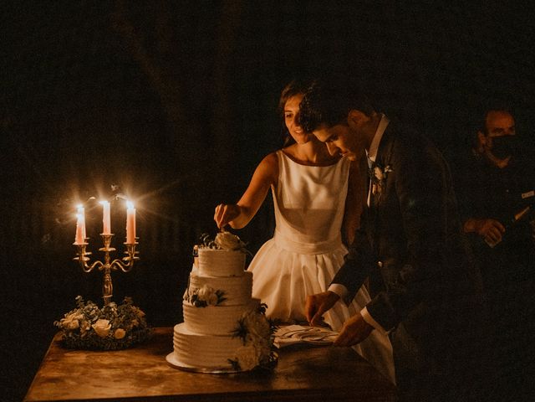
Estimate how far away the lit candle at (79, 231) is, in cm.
304.9
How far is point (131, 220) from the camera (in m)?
3.09
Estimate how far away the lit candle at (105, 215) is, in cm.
312.1
